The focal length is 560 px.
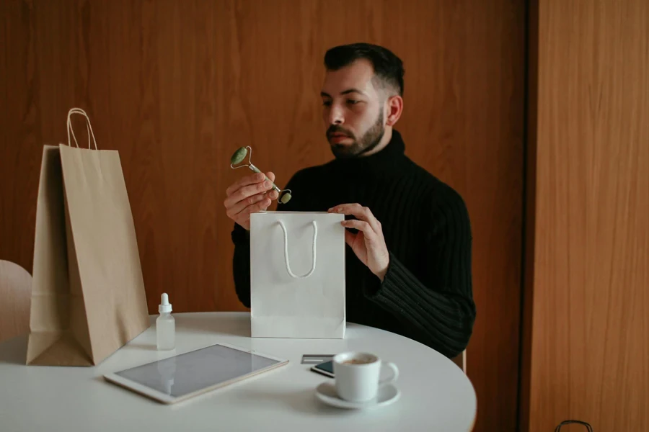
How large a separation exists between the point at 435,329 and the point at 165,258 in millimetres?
1181

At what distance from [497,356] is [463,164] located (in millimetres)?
700

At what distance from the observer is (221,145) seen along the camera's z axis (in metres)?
2.08

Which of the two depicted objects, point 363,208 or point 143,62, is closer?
point 363,208

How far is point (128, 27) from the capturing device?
6.79 feet

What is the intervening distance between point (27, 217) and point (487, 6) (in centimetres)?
187

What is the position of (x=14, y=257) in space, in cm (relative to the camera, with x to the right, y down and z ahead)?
(-121, 16, 217)

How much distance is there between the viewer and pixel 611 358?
1.76 meters

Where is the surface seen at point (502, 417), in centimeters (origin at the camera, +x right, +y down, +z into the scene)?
(64, 73, 202)

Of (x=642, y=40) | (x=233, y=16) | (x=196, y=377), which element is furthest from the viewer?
(x=233, y=16)

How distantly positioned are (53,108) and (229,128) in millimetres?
690

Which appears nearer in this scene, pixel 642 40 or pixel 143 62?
pixel 642 40

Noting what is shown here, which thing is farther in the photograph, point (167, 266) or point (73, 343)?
point (167, 266)

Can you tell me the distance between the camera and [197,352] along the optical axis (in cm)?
105

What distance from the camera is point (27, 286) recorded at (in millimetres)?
1517

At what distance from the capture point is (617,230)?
1.74 meters

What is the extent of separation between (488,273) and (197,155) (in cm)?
115

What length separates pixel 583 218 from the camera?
5.74 ft

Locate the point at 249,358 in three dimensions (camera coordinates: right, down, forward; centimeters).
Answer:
(-14, 26, 101)

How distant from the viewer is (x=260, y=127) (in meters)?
2.05

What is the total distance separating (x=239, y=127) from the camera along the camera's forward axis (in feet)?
6.77

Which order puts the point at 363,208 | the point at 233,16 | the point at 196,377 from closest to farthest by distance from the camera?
1. the point at 196,377
2. the point at 363,208
3. the point at 233,16

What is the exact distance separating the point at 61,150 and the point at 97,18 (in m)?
1.29
